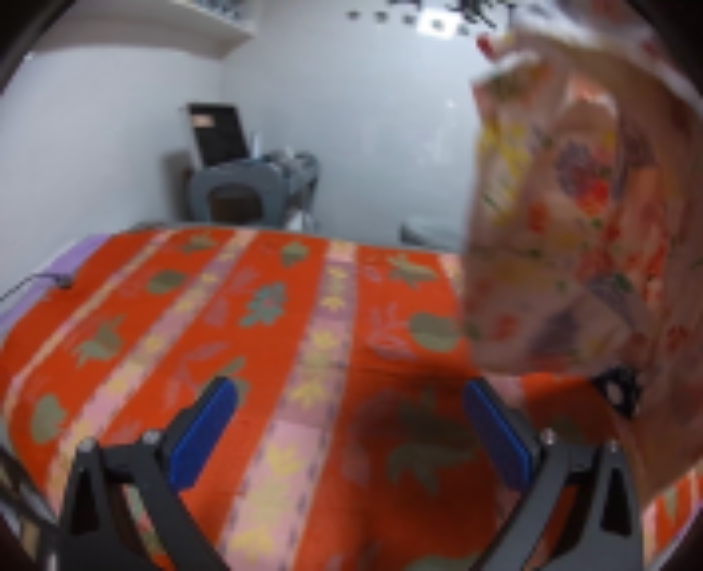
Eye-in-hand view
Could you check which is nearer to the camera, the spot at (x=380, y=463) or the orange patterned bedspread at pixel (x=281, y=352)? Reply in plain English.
The nearer one is the spot at (x=380, y=463).

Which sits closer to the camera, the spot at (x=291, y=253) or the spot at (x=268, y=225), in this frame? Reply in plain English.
The spot at (x=291, y=253), I think.

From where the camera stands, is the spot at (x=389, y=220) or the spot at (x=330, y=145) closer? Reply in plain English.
The spot at (x=330, y=145) is the nearer one.

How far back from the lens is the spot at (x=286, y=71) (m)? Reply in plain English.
The camera is 0.910m from the spot at (x=286, y=71).

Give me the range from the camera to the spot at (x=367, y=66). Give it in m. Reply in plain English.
Approximately 0.867m.

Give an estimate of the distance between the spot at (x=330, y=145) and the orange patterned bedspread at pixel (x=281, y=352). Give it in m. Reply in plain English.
Approximately 1.100m.

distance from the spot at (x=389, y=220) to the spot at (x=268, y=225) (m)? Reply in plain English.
Around 0.678m.

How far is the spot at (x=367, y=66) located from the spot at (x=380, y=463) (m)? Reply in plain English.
It comes to 1.347m.

